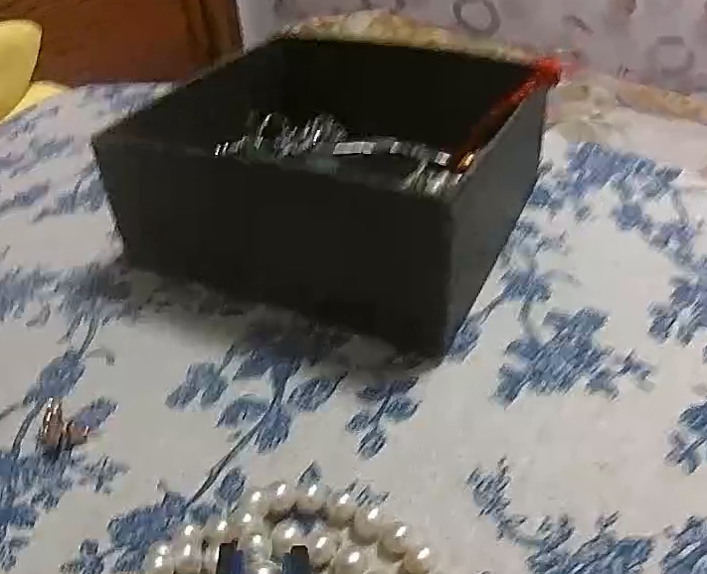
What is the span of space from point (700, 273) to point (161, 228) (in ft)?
0.672

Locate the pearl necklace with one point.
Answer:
(346, 530)

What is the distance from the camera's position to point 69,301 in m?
0.216

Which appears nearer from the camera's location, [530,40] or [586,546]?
[586,546]

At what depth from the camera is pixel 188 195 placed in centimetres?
18.8

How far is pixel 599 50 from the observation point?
1817 mm

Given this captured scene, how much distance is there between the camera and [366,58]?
0.265 meters

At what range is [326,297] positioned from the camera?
0.618 feet

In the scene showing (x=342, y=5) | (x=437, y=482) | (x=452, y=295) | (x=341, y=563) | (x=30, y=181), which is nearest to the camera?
(x=341, y=563)

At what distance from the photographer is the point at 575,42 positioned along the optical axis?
183.7cm

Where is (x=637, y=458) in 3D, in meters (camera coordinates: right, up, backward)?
(0.080, -0.043, -0.152)

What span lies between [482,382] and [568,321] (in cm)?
4.3

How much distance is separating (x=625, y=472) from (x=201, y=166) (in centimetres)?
14.8

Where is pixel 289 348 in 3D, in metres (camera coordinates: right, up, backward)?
(-0.020, -0.019, -0.189)

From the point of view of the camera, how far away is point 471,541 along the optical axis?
0.135m

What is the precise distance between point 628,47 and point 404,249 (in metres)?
2.004

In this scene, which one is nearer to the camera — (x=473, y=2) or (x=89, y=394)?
(x=89, y=394)

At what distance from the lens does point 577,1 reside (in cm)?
175.4
